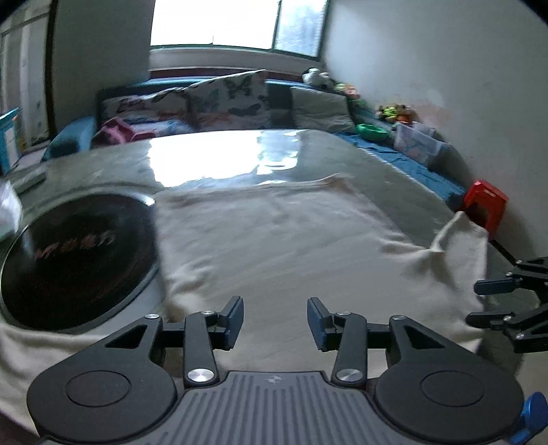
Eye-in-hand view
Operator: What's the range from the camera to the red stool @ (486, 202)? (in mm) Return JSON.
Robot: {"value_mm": 1277}
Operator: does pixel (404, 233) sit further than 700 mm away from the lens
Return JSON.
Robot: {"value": false}
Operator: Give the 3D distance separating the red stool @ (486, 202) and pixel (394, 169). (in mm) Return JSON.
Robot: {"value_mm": 1359}
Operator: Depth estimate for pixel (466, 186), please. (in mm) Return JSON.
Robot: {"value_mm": 1630}
